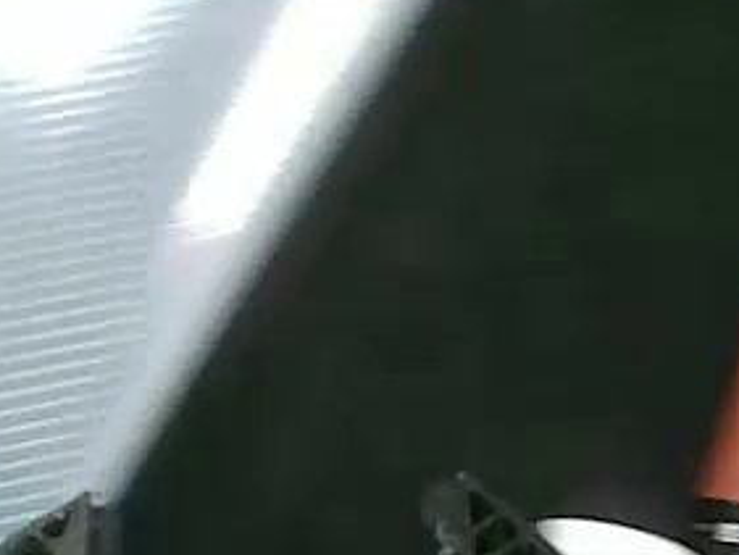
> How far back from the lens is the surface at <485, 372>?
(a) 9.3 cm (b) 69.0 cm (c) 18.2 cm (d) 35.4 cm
(c)
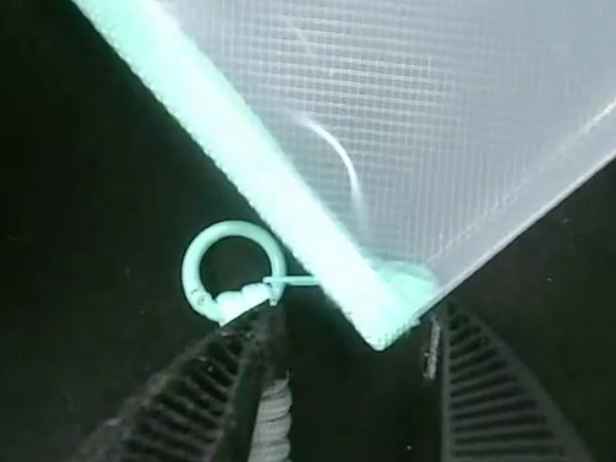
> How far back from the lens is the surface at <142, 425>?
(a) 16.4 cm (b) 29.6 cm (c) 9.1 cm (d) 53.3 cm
(c)
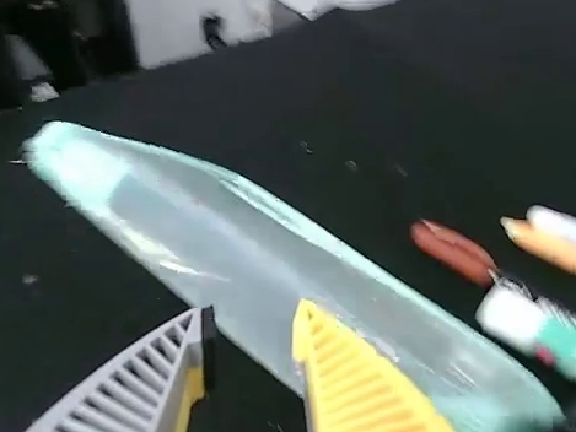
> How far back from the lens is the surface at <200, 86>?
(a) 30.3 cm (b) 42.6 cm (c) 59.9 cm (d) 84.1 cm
(b)
